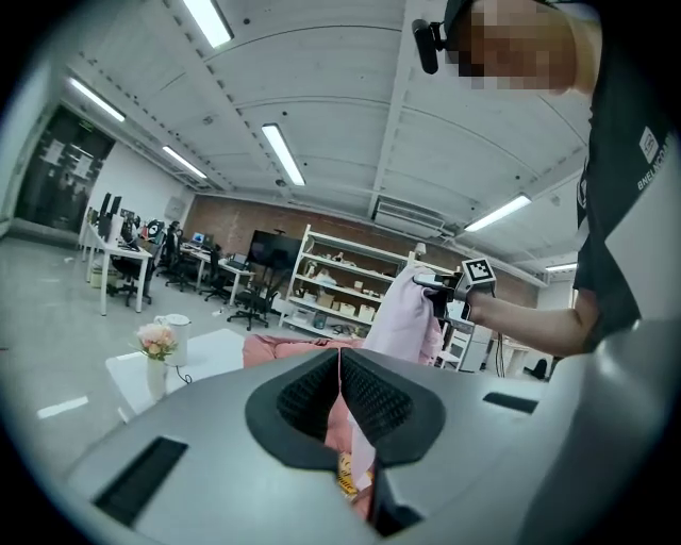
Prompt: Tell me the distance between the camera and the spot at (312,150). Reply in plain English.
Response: Roughly 234 cm.

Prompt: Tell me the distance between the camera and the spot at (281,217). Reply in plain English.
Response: Roughly 422 cm.

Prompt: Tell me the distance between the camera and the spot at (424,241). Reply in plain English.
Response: Roughly 372 cm.

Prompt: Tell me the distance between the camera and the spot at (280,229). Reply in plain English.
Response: Roughly 418 cm.

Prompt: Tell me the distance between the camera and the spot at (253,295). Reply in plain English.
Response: Roughly 259 cm.

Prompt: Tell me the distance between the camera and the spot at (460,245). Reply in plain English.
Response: Roughly 329 cm.

